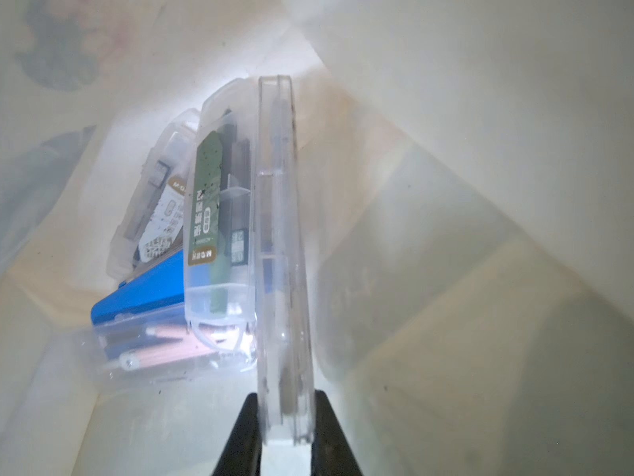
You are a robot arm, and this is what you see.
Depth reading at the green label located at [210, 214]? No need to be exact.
9cm
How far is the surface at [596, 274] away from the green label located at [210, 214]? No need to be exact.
18cm
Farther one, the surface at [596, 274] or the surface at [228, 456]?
The surface at [596, 274]
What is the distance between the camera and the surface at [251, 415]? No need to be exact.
8cm
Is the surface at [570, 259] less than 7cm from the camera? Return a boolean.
False
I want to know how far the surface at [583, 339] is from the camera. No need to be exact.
14cm
